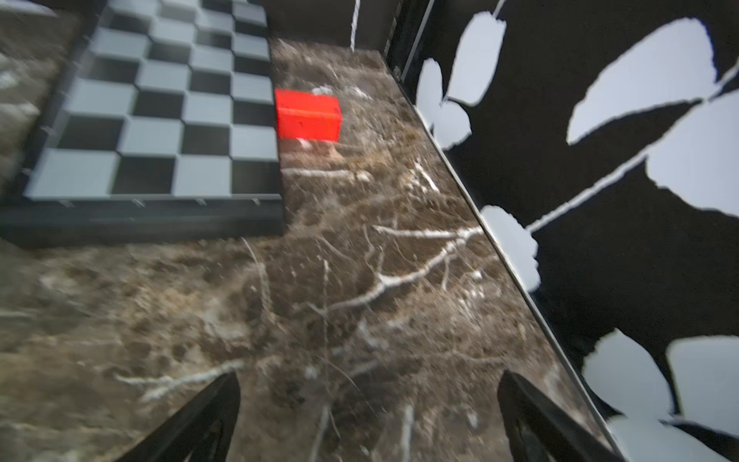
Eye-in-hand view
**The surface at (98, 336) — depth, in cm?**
Looks like 14.1 centimeters.

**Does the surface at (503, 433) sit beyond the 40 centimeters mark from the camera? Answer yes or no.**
No

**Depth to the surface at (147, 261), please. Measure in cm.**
Somewhere near 16.5 centimeters.

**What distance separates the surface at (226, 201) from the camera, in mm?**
About 169 millimeters.

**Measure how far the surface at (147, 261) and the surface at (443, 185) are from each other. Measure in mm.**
Roughly 261 millimeters in a straight line.

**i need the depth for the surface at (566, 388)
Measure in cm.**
Roughly 20.4 centimeters from the viewpoint.

